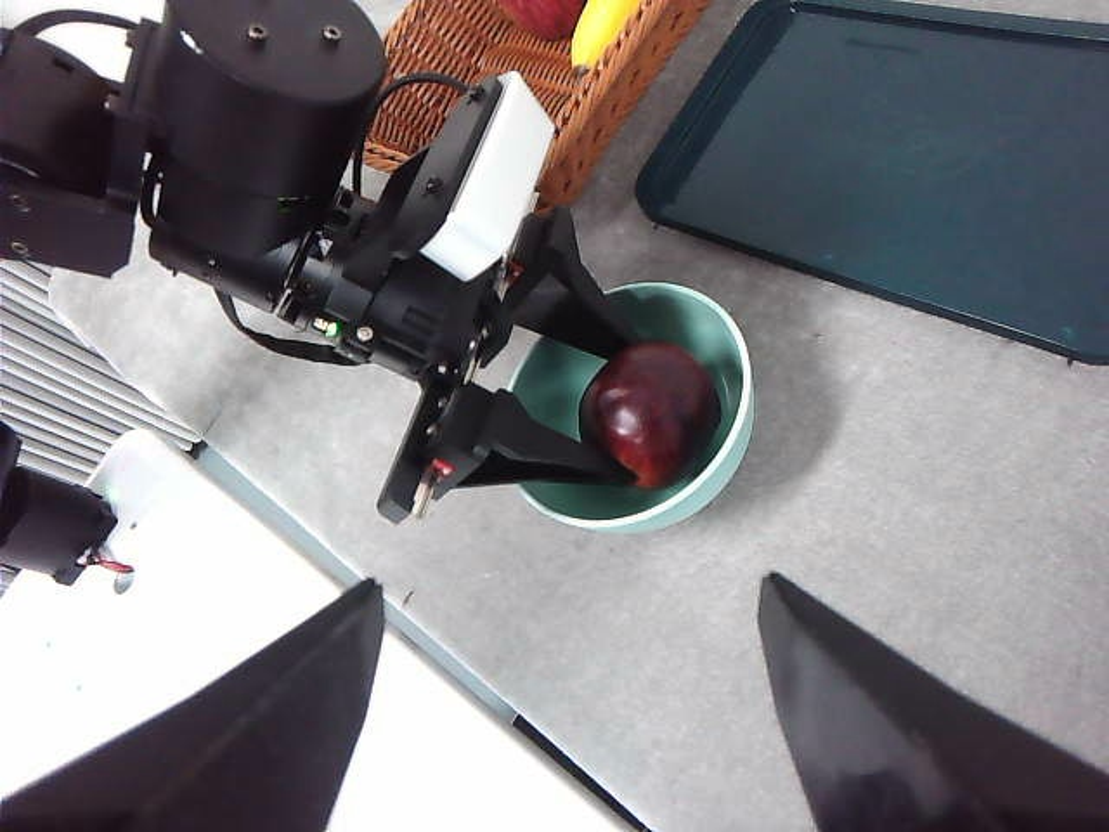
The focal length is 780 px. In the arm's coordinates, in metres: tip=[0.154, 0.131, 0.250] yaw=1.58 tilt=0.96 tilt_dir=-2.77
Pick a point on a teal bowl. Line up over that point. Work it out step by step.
Teal bowl: pixel (671, 312)
Going straight down, the gripper lands at: (838, 749)
Gap right in the picture ≈ -0.031 m
Gap up in the picture ≈ 0.172 m
Picture right, in the arm's axes = (cos(yaw), sin(yaw)) = (cos(1.58), sin(1.58)) = (-0.009, 1.000)
Picture up, in the arm's axes = (-sin(yaw), cos(yaw)) = (-1.000, -0.009)
Move = gap right × picture right + gap up × picture up = -0.031 × (-0.009, 1.000) + 0.172 × (-1.000, -0.009) = (-0.172, -0.033) m
Target = tip + move = (0.154, 0.131) + (-0.172, -0.033) = (-0.018, 0.098) m
Distance to move = √((-0.172)² + (-0.033)²) = 0.175 m
Lined up before moving (within 0.02 m)? 0.175 ≥ 0.02, so no
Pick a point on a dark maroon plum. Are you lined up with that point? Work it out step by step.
Dark maroon plum: pixel (648, 411)
Going straight down, the gripper lands at: (838, 749)
Gap right in the picture ≈ -0.038 m
Gap up in the picture ≈ 0.115 m
Picture right, in the arm's axes = (cos(yaw), sin(yaw)) = (cos(1.58), sin(1.58)) = (-0.009, 1.000)
Picture up, in the arm's axes = (-sin(yaw), cos(yaw)) = (-1.000, -0.009)
Move = gap right × picture right + gap up × picture up = -0.038 × (-0.009, 1.000) + 0.115 × (-1.000, -0.009) = (-0.115, -0.039) m
Target = tip + move = (0.154, 0.131) + (-0.115, -0.039) = (0.039, 0.092) m
Distance to move = √((-0.115)² + (-0.039)²) = 0.121 m
Lined up (within 0.02 m)? 0.121 ≥ 0.02, so no
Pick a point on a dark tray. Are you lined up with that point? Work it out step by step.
Dark tray: pixel (903, 151)
Going straight down, the gripper lands at: (838, 749)
Gap right in the picture ≈ 0.076 m
Gap up in the picture ≈ 0.269 m
Picture right, in the arm's axes = (cos(yaw), sin(yaw)) = (cos(1.58), sin(1.58)) = (-0.009, 1.000)
Picture up, in the arm's axes = (-sin(yaw), cos(yaw)) = (-1.000, -0.009)
Move = gap right × picture right + gap up × picture up = 0.076 × (-0.009, 1.000) + 0.269 × (-1.000, -0.009) = (-0.270, 0.074) m
Target = tip + move = (0.154, 0.131) + (-0.270, 0.074) = (-0.116, 0.205) m
Distance to move = √((-0.270)² + 0.074²) = 0.280 m
Lined up (within 0.02 m)? 0.280 ≥ 0.02, so no
